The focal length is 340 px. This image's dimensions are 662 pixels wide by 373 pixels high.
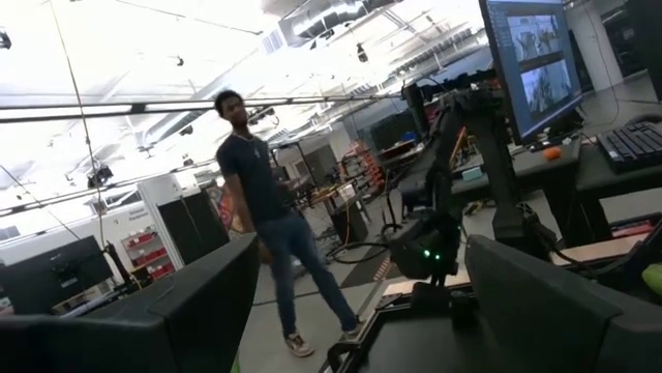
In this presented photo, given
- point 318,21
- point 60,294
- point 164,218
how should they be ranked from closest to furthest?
1. point 60,294
2. point 318,21
3. point 164,218

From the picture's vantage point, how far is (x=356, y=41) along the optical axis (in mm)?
5235

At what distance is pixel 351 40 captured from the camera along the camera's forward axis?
205.05 inches

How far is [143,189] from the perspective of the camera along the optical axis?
4897 millimetres

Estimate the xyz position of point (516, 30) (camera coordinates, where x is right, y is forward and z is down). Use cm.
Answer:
(52.7, 95.7, -45.8)

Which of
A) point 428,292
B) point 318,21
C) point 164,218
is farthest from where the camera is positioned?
point 164,218

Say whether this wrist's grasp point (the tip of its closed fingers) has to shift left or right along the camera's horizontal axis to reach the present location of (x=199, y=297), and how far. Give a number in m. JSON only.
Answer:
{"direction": "left", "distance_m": 0.037}

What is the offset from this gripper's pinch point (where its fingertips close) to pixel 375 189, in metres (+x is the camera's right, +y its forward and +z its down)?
(0.633, 5.014, -0.028)

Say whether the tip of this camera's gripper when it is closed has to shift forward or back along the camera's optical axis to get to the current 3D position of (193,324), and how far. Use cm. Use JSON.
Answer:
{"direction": "back", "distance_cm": 4.4}

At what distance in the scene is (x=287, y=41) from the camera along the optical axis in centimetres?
383.3

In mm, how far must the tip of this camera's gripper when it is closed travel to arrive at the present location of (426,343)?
633

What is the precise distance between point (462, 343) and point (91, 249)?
10.500 ft

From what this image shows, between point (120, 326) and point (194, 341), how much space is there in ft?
0.074

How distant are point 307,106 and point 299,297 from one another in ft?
9.923

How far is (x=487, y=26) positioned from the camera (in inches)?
34.18

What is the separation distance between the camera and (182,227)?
496.6 centimetres

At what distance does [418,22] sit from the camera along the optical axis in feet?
16.947

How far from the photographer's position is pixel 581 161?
1089mm

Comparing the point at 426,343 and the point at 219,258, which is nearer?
the point at 219,258

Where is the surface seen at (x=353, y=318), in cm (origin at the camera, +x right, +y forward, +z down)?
(14.7, 253.1, 97.4)

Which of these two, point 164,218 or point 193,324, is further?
point 164,218

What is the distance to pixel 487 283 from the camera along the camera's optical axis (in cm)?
9.3

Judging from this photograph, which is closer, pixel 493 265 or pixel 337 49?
pixel 493 265

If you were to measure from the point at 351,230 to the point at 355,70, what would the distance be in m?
2.550

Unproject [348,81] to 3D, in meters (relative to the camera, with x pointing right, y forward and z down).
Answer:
(0.226, 5.312, -1.715)

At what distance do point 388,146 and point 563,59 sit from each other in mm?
3967

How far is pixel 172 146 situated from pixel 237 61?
1.798 m
